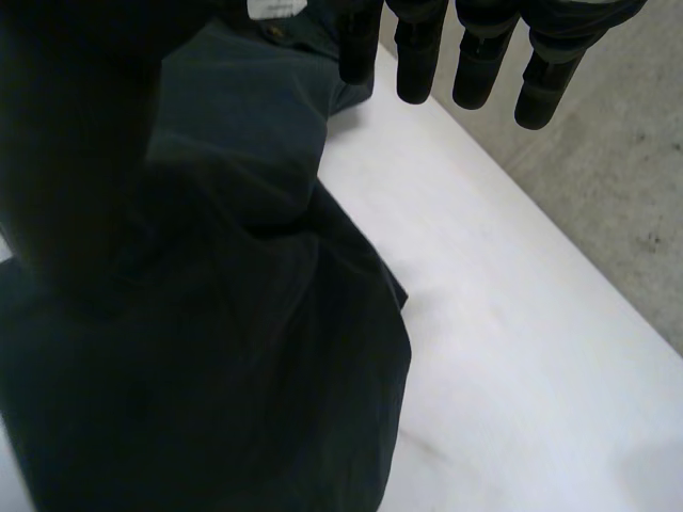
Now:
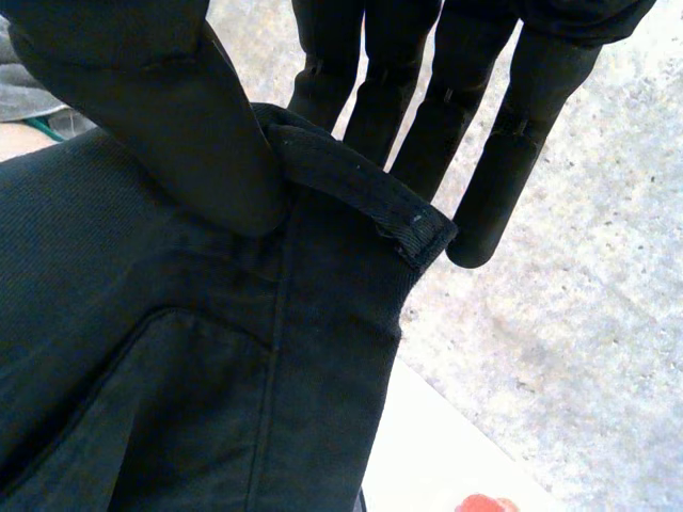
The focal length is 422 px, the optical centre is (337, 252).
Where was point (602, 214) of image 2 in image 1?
out of view
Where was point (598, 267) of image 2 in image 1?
out of view
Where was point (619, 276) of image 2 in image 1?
out of view
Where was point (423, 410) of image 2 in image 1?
[660, 362]
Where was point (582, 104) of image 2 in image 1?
out of view
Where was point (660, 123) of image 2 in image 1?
out of view
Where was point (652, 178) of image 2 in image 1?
out of view
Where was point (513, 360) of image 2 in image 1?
out of view
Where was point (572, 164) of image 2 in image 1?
out of view
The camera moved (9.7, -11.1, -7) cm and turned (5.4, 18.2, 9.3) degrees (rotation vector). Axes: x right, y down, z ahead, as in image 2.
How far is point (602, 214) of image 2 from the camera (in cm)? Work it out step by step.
Match in image 1: out of view, so can't triangulate
Depth by eye ~ 57.8 cm
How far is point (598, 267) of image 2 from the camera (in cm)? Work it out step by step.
Match in image 1: out of view, so can't triangulate
Depth by eye ~ 58.8 cm
